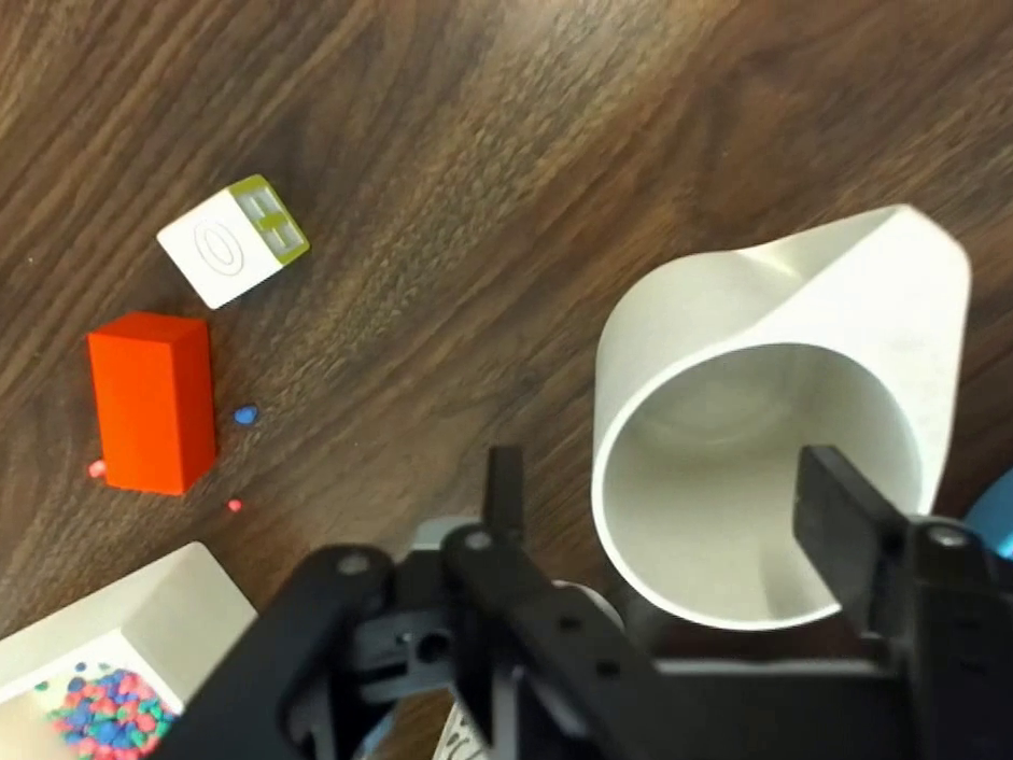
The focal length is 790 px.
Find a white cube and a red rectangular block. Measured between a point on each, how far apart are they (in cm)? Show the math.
White cube: pixel (231, 243), depth: about 26.1 cm
Red rectangular block: pixel (151, 348), depth: about 27.8 cm
Gap across the image: about 4.8 cm
Depth gap = 27.8 - 26.1 = 1.7 cm
Straight-line distance = sqrt(gap across the image^2 + depth gap^2) = sqrt(4.8^2 + 1.7^2) = 5.1 cm
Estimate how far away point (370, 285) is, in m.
0.29
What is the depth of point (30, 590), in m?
0.36
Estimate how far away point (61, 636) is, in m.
0.32
